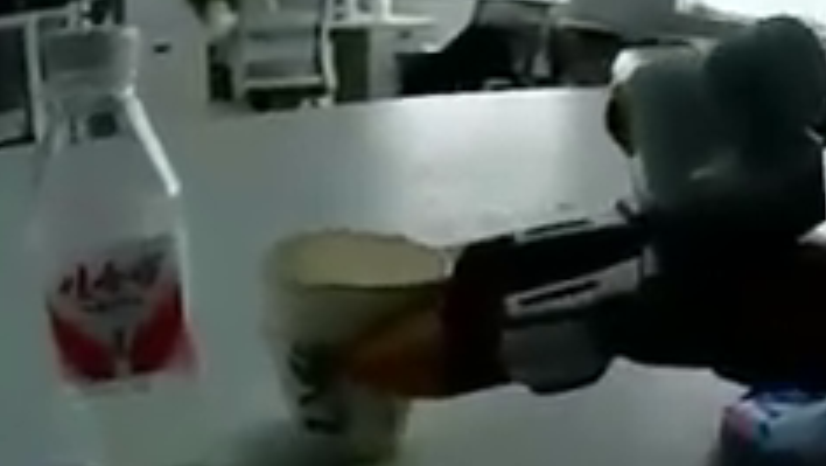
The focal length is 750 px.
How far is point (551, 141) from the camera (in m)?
0.903
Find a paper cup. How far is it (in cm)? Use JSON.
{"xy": [337, 289], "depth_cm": 26.6}
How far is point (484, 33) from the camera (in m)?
2.752
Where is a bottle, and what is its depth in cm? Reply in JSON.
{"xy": [103, 201], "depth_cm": 21.1}
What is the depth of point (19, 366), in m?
0.339
